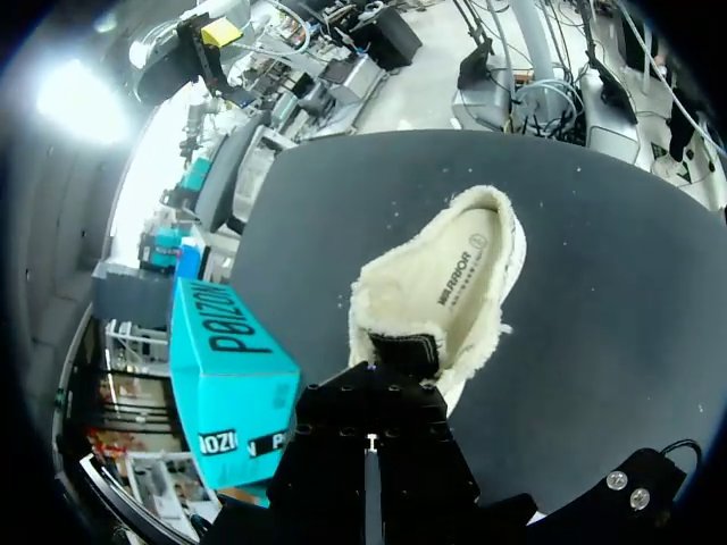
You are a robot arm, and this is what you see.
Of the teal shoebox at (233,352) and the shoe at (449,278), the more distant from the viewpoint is the teal shoebox.
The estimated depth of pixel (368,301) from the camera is 14.9 centimetres.
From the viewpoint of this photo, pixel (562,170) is 16.5 centimetres away.
